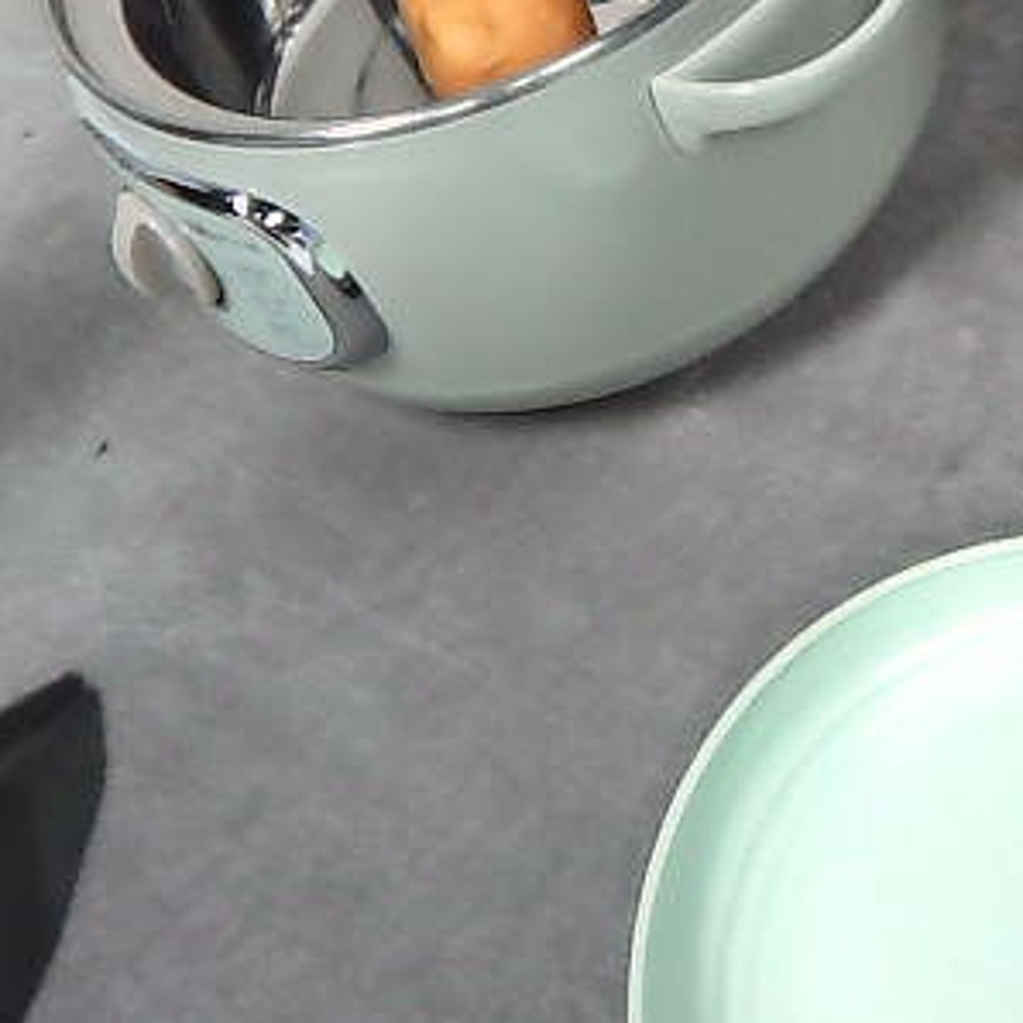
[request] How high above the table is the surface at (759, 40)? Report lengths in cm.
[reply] ~11.4cm
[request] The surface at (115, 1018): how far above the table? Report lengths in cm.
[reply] ~0.0cm
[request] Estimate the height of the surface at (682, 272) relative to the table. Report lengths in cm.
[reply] ~6.2cm
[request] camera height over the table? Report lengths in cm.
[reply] ~36.3cm
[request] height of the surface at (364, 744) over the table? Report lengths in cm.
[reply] ~0.0cm
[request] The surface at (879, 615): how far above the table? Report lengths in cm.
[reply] ~2.3cm
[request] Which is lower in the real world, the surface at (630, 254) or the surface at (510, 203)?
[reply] the surface at (630, 254)
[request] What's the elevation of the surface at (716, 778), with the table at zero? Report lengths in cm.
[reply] ~2.4cm
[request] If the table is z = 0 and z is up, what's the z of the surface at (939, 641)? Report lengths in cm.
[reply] ~1.6cm
